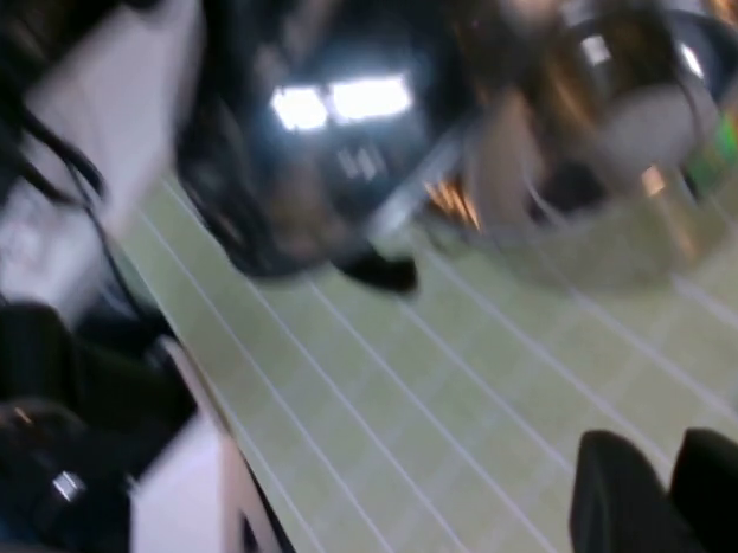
In this picture, how far from the camera is the spot at (676, 366), in meters? Just the number. -> 0.413
Which object has the greater depth, the spot at (551, 493) or the spot at (52, 298)? -> spot at (52, 298)
Which has the larger distance to the camera, the spot at (455, 386) or the spot at (108, 175)? -> spot at (108, 175)
Give me the range from the camera to the spot at (287, 526). Give it in meters. Just the number. -> 0.516
The spot at (467, 254): less than 1 meter from camera? Reply YES or NO. -> YES.
Measure the straight-line distance from the spot at (52, 298) to the spot at (108, 175). Give it in meters. Just the number. -> 0.155
how far is it the spot at (551, 493) to the spot at (676, 366)
Give it in meters. Just the number. -> 0.104
